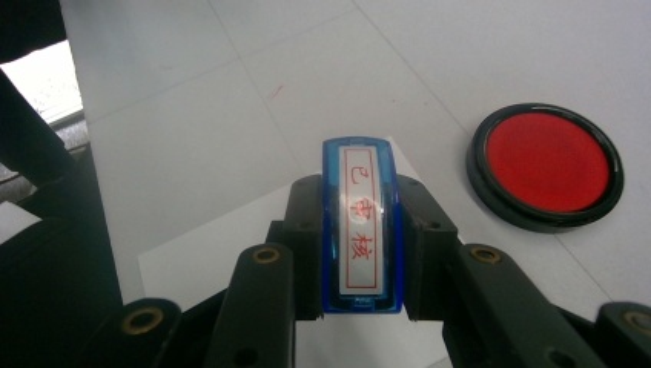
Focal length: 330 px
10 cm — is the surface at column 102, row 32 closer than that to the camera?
no
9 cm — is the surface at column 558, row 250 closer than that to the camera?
no
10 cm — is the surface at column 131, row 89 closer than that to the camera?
no
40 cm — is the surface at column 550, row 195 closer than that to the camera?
yes
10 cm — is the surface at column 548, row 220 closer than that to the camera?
no
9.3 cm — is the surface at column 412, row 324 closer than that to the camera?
no
